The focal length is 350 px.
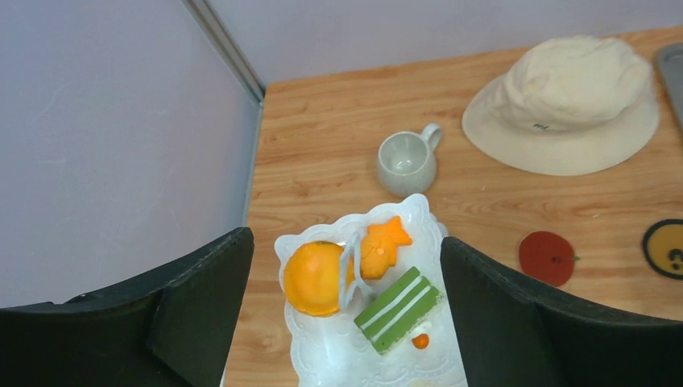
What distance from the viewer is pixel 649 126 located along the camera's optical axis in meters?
0.544

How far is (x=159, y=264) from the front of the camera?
1.582 feet

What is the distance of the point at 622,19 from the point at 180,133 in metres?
0.780

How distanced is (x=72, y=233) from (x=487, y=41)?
2.347 ft

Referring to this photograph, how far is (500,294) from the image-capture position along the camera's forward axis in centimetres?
9.0

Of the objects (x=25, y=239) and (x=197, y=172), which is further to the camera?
(x=197, y=172)

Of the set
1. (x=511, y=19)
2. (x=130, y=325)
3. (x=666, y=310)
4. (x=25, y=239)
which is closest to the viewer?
(x=130, y=325)

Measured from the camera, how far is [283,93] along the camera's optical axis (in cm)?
75.7

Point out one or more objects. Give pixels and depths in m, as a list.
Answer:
- round orange pastry (314, 278): 0.276 m
- orange star pastry (380, 246): 0.294 m
- green striped cake (398, 308): 0.256 m

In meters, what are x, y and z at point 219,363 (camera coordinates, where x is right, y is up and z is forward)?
(-0.042, -0.054, 0.113)

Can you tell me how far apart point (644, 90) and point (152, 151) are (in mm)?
725

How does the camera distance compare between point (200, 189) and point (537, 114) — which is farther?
point (200, 189)

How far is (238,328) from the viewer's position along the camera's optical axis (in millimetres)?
571

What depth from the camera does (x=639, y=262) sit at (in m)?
0.480

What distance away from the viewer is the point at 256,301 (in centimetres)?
58.3

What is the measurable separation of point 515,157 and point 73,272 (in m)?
0.626

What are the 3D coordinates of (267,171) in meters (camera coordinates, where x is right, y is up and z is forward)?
(-0.157, 0.051, 0.685)

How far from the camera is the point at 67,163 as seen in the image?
0.366 meters
